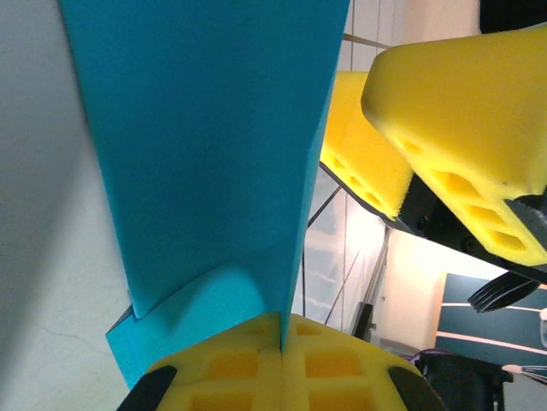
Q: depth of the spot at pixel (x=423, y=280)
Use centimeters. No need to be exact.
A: 65
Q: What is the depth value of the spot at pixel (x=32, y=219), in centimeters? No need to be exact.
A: 6
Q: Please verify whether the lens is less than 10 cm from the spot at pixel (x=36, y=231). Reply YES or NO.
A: YES
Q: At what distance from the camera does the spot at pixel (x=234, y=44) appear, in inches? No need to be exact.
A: 3
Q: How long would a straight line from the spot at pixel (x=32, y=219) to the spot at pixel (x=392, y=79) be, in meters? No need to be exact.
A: 0.07
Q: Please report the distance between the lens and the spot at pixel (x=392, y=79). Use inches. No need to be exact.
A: 3
